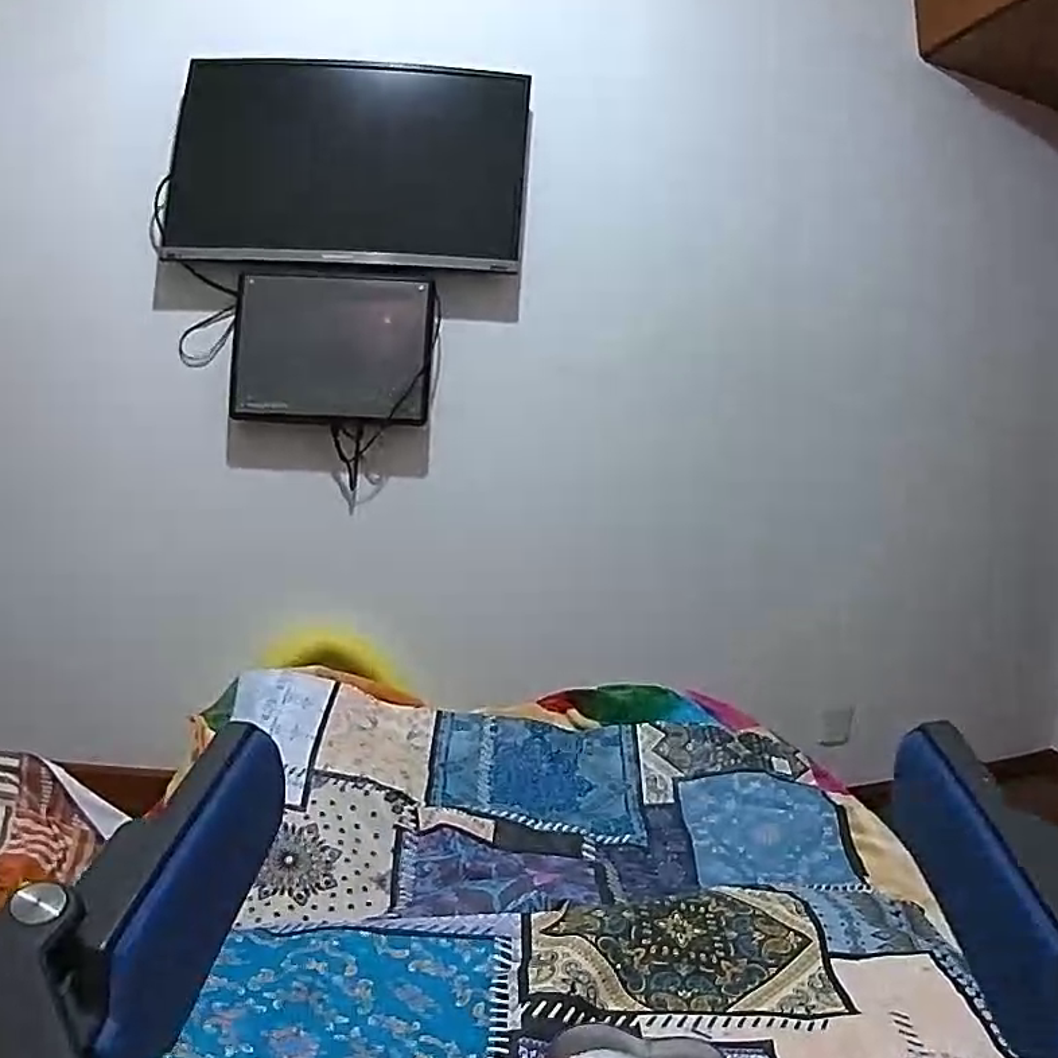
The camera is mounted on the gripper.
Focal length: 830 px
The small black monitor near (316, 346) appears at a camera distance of 149.5 centimeters.
